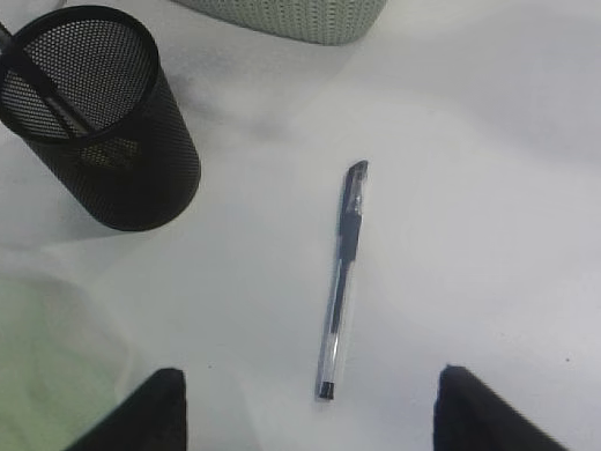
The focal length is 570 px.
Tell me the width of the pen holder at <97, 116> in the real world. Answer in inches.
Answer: 3.1 inches
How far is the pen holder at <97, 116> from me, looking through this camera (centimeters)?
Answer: 35.0 centimeters
